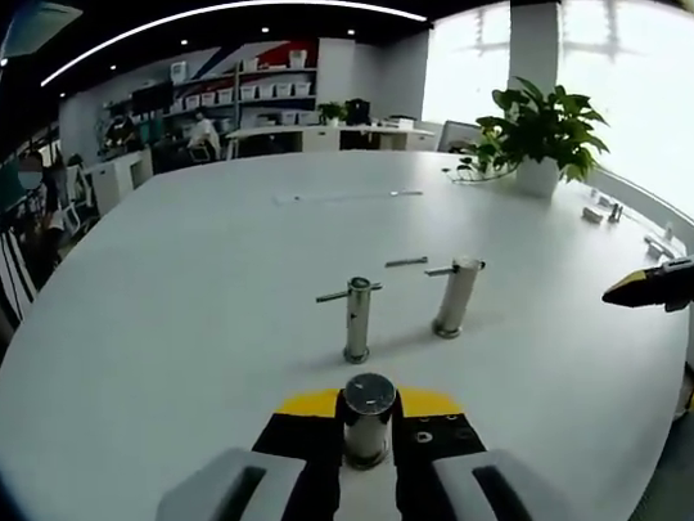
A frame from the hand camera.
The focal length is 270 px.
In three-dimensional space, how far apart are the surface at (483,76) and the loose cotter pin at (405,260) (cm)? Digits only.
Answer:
356.9
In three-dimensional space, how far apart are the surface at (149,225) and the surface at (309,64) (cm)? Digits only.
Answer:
552.4
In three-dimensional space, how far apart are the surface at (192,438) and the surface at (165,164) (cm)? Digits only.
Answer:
457.5
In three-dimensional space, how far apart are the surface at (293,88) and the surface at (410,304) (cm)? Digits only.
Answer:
536.8
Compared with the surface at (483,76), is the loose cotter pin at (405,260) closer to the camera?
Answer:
Yes.
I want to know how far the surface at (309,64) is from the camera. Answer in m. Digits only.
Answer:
4.362
